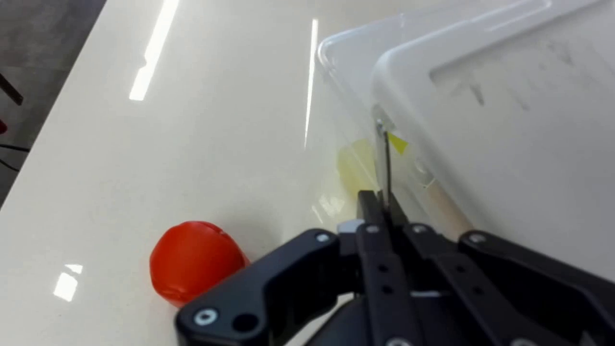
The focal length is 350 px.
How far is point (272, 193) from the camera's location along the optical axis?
10.83 inches

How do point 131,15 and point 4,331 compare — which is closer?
point 4,331

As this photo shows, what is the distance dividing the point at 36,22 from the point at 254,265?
6.458 ft

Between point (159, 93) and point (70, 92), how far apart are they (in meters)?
0.074

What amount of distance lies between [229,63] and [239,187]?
0.132 m

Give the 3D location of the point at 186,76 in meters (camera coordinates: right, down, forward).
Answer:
(-0.113, -0.090, 0.324)

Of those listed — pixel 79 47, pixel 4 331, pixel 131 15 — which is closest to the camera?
pixel 4 331

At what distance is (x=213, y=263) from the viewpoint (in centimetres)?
20.2

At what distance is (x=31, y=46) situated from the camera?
4.800 ft

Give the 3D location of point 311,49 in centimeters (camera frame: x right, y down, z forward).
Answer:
(0.2, -12.5, 35.3)

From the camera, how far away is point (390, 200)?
0.154 m

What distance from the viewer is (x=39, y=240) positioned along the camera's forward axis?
0.244m

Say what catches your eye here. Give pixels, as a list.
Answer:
- thin metal cake slicer [384,166]

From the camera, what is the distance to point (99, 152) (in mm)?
280

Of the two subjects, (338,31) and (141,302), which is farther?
(338,31)

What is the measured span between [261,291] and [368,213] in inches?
2.51

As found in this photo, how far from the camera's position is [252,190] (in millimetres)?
275

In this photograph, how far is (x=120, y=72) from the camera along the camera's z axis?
0.320 m
